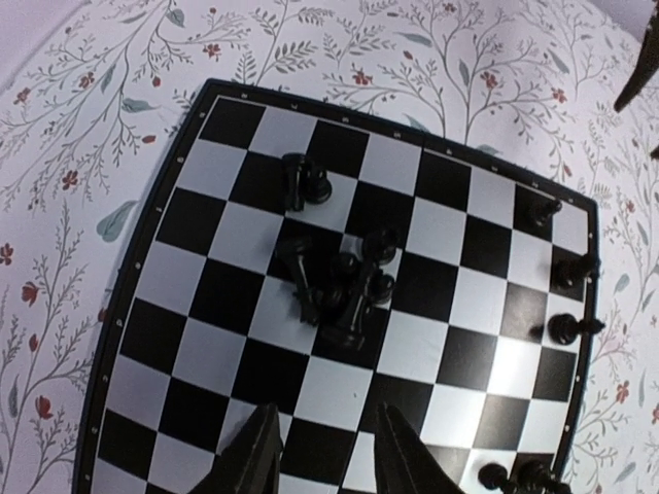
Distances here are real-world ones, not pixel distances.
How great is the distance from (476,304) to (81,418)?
0.735ft

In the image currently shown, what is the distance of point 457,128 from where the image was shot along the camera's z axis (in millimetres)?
222

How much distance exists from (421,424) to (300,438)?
61 millimetres

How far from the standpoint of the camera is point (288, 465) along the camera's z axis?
14.7 cm

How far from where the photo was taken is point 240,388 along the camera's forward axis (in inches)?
6.11

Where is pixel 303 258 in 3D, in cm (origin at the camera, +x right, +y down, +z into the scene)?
(-1.1, 0.8, 16.1)

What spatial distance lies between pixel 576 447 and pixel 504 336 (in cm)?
11.6

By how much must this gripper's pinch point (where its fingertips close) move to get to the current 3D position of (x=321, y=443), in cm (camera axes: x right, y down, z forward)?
(-0.3, 4.5, 5.7)

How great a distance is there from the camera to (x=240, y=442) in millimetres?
71

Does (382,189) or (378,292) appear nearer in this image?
(378,292)

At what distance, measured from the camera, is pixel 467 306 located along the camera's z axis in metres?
0.17

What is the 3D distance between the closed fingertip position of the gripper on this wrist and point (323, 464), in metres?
0.08

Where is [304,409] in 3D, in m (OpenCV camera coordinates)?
(-0.011, 0.080, 0.155)

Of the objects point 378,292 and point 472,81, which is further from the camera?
point 472,81

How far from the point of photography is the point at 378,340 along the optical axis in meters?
0.17

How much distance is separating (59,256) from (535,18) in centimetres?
47.3

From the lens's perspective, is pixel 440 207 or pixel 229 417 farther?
pixel 440 207

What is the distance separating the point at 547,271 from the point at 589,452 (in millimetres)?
143

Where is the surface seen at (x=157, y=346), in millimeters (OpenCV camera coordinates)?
(-85, 52, 157)

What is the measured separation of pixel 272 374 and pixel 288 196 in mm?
87

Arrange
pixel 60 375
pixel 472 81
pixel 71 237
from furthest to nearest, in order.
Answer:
pixel 472 81
pixel 71 237
pixel 60 375

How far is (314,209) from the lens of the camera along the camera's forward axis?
0.18m

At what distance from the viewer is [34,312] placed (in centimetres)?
16.8

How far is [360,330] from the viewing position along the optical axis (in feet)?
0.51

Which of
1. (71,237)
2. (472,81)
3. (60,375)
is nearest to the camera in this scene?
(60,375)

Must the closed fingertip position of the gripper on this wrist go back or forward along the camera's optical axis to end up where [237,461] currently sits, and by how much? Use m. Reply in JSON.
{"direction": "back", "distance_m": 0.030}

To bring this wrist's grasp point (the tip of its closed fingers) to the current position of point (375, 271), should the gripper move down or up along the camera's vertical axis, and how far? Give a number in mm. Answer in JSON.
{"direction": "up", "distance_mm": 39}
